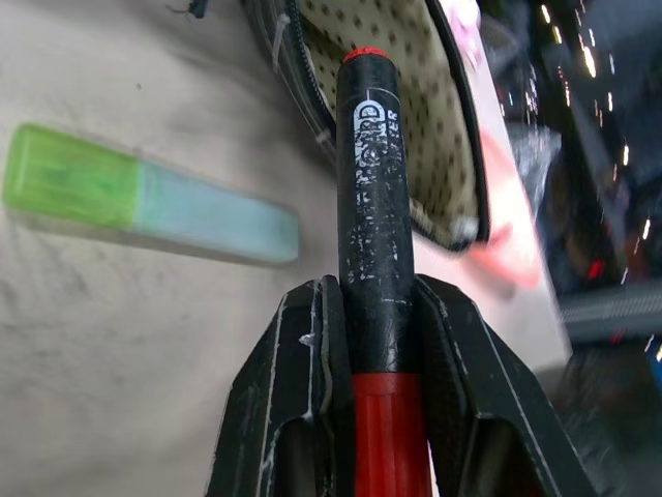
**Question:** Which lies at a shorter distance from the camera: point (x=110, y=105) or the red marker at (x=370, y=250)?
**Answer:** the red marker at (x=370, y=250)

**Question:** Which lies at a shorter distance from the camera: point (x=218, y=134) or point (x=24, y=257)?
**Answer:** point (x=24, y=257)

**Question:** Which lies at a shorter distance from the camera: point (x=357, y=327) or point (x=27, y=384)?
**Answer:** point (x=357, y=327)

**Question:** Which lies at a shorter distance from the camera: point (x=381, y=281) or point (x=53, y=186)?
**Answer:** point (x=381, y=281)

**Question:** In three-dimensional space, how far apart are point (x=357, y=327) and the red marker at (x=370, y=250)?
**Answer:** roughly 1.8 cm

